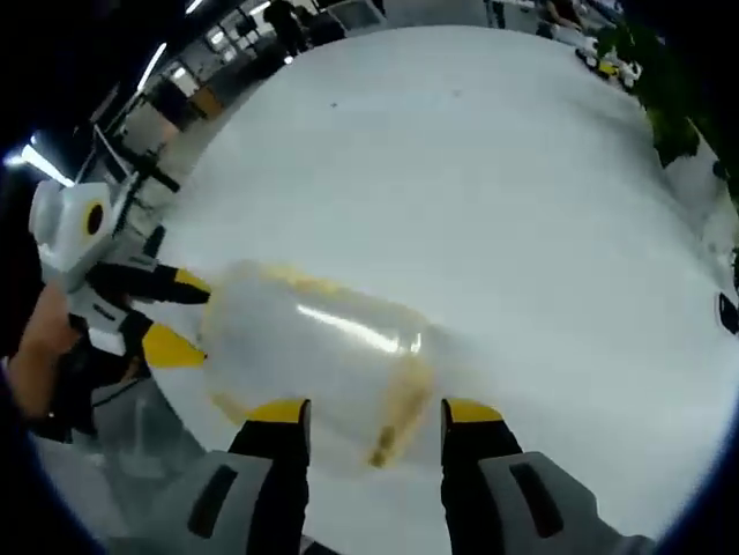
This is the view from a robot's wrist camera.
Relative to the camera, is the spot at pixel (546, 404) farther off than the spot at pixel (188, 278)? Yes or no? -> No
How far off is the spot at pixel (566, 227) from whoever took this picture, in inches? -> 6.9 in
what is distance of the spot at pixel (519, 229) to the camera
Use inches. -> 7.6 in
please estimate depth for the spot at pixel (540, 134)
Use inches. -> 8.3 in
If I'm looking through this camera, how far away is the spot at pixel (538, 246), in inches? -> 7.1 in
I want to know how far the spot at pixel (476, 161) is from the camera. Use inches. -> 8.9 in
